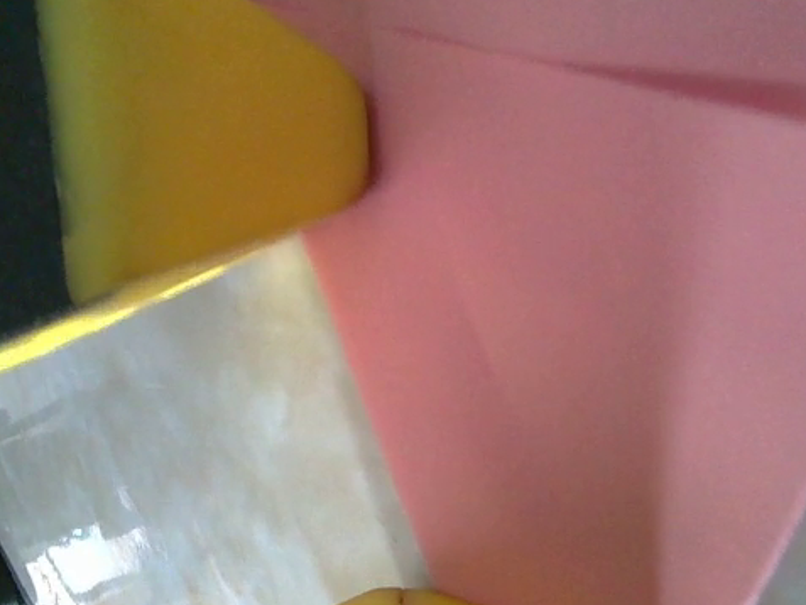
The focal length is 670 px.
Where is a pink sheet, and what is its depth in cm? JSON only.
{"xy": [622, 291], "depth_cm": 6.4}
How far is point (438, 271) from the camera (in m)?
0.080
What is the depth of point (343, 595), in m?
0.108
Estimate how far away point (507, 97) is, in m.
0.068
